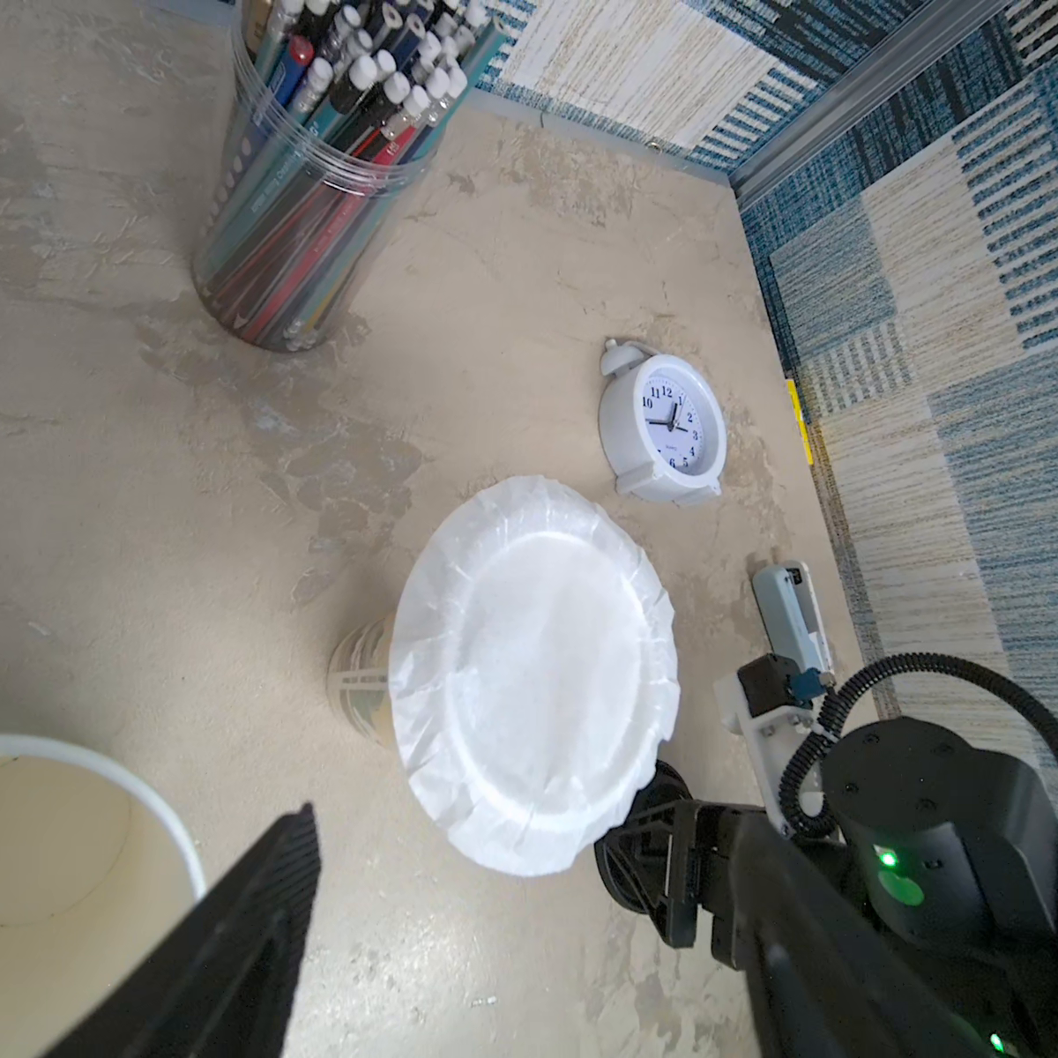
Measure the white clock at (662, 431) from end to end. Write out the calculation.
Actual span ≈ 10.9 cm
Endpoints: (660, 500), (665, 355)
Span in pixels = √((665 - 660)² + (500 - 355)²) = 145 px
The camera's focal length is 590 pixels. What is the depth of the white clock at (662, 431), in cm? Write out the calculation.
Distance from the camera = focal length × actual span / span in pixels = 590 × 10.9 / 145 = 44.4 cm
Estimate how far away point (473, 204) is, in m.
0.450
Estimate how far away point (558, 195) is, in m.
0.508
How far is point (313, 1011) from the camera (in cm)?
27.9
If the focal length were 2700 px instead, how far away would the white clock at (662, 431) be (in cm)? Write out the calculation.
Distance from the camera = focal length × actual span / span in pixels = 2700 × 10.9 / 145 = 203.0 cm
